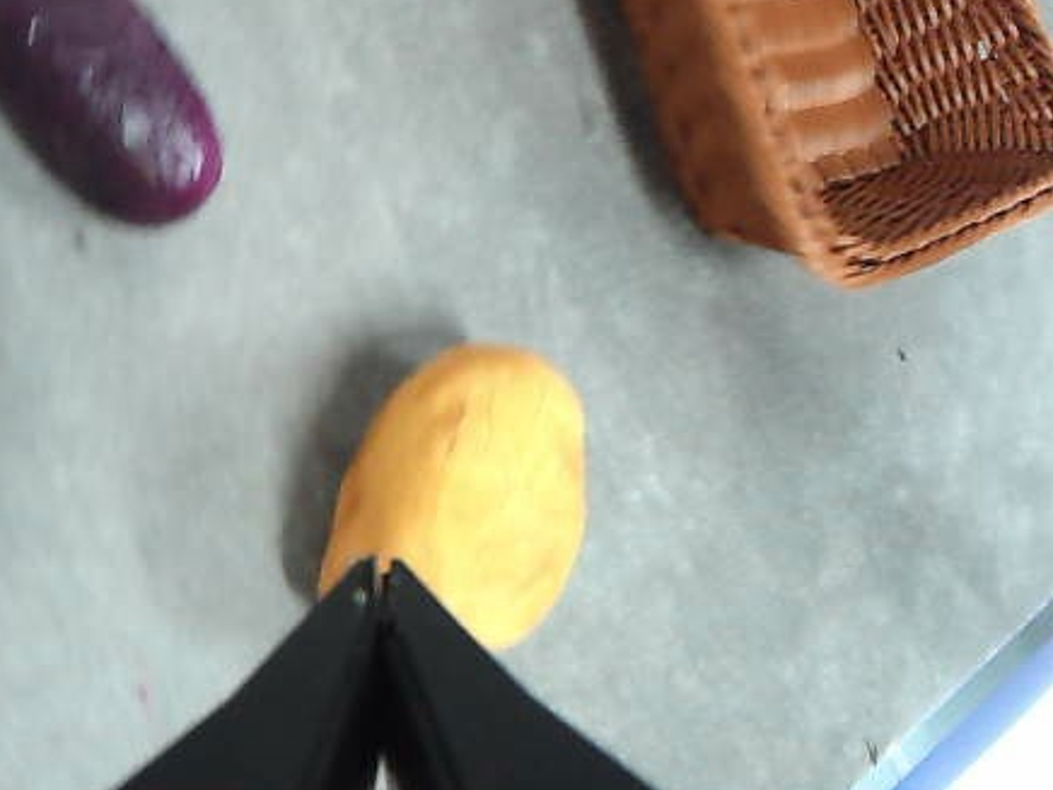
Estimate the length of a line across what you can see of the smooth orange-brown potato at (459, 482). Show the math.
True size: about 6.1 cm
Edges: (358, 451), (586, 523)
Size in pixels = sqrt((586 - 358)^2 + (523 - 451)^2) = 239 px
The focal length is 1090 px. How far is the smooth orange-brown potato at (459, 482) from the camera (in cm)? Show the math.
Distance = focal length * true size / size in pixels = 1090 * 6.1 / 239 = 27.8 cm
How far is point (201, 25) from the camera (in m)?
0.307
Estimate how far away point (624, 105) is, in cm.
39.5
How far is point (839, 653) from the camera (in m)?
0.400
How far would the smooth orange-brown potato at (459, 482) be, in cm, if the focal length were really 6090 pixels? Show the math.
Distance = focal length * true size / size in pixels = 6090 * 6.1 / 239 = 155.4 cm
